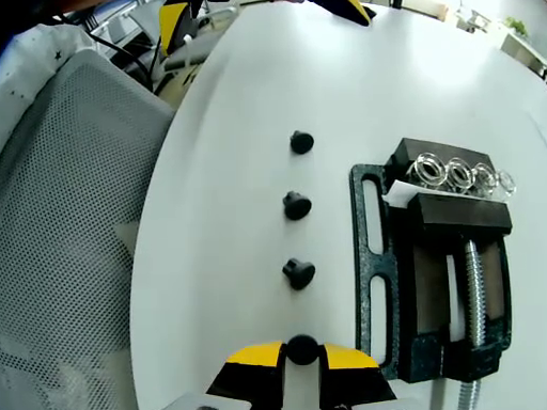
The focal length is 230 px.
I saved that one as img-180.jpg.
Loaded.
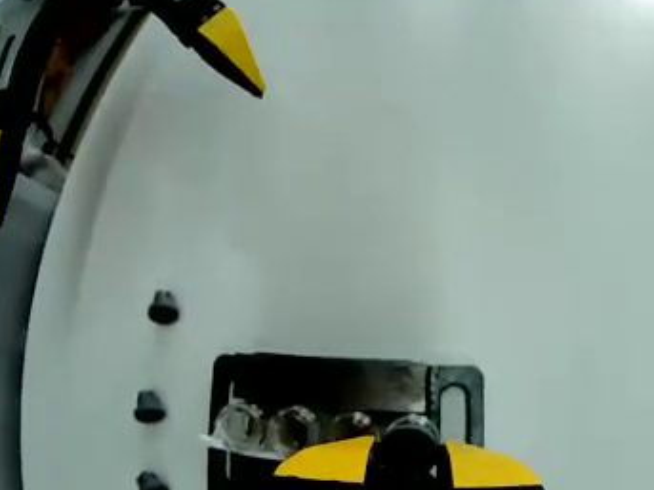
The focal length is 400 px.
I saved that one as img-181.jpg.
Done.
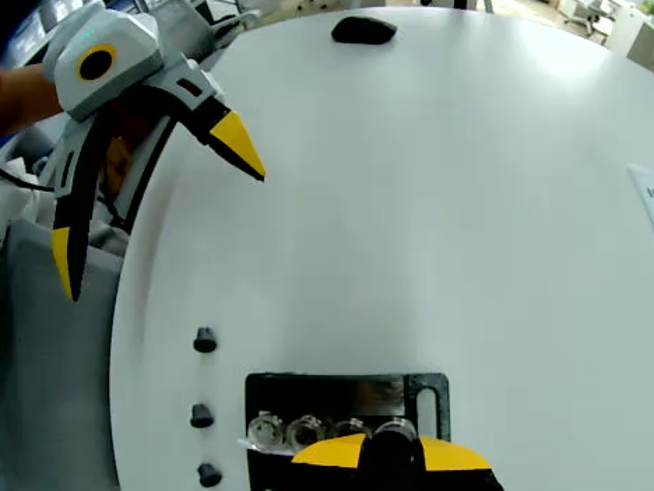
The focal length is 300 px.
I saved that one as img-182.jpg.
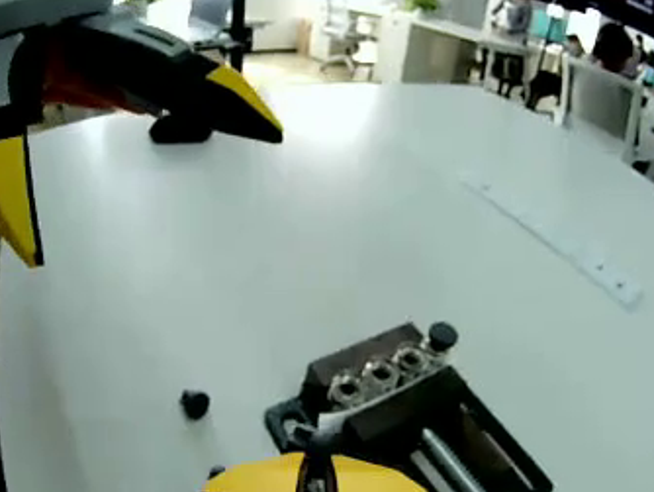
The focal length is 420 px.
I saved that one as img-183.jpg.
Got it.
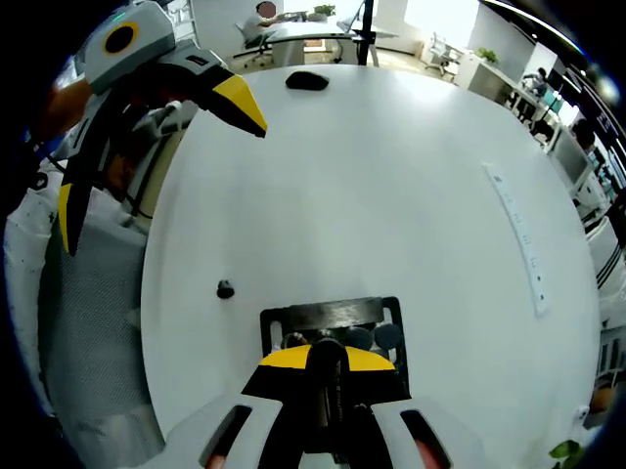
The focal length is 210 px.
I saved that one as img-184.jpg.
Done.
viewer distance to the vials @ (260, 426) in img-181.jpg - 14.4cm
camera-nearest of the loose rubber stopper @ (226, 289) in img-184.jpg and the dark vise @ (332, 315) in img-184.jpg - the dark vise
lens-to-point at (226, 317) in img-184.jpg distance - 18.9cm
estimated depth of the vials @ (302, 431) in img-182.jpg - 12.5cm
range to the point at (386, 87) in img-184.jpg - 37.1cm
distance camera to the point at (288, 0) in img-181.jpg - 32.5cm
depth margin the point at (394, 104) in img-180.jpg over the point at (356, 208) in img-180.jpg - 4.8cm
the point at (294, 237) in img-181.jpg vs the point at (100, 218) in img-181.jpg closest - the point at (294, 237) in img-181.jpg
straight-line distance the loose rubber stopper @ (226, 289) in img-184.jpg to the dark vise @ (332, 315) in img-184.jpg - 10.9cm
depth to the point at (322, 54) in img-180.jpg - 25.1cm
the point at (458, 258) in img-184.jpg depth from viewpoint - 21.7cm
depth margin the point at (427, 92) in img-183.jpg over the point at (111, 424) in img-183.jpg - 73.2cm
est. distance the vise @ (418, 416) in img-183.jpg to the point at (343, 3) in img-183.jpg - 470.6cm
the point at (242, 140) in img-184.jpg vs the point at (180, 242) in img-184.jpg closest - the point at (180, 242) in img-184.jpg
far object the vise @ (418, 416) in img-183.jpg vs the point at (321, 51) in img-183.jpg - the point at (321, 51) in img-183.jpg
